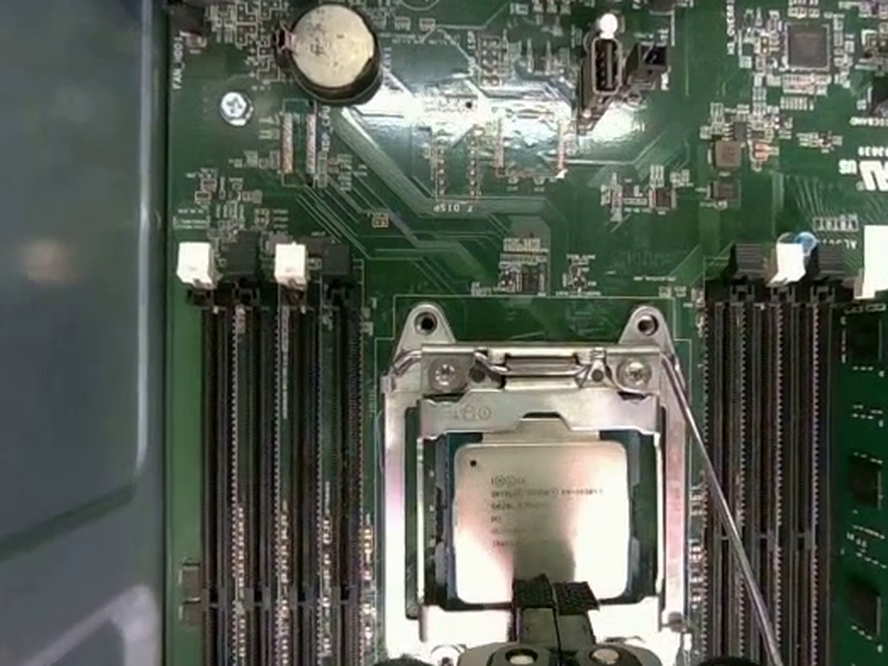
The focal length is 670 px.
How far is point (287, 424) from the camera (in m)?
0.16
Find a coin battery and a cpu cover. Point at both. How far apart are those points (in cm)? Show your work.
Coin battery: at (329, 49), depth ~ 15.9 cm
Cpu cover: at (409, 505), depth ~ 16.5 cm
Difference across the image ~ 11.1 cm
Depth difference = 16.5 - 15.9 = 0.6 cm
Distance = sqrt(difference across the image**2 + depth difference**2) = sqrt(11.1**2 + 0.6**2) = 11.1 cm
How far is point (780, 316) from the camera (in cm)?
17.0
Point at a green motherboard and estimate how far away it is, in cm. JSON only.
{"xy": [478, 151], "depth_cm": 16.8}
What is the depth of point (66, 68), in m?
0.12
